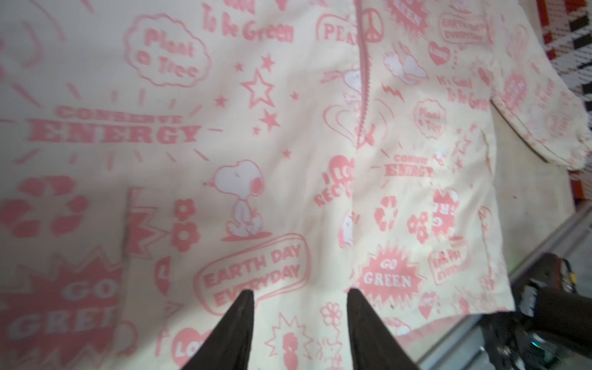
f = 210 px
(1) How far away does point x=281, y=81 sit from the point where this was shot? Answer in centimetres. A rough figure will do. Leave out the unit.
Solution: 15
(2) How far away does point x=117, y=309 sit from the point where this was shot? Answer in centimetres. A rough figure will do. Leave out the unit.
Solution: 11
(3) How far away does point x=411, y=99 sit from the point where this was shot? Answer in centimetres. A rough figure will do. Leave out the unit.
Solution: 20
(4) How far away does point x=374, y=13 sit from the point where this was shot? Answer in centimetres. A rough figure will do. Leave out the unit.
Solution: 18
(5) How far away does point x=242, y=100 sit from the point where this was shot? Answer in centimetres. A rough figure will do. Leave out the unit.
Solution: 14
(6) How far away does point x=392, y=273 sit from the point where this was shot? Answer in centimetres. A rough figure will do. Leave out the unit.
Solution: 19
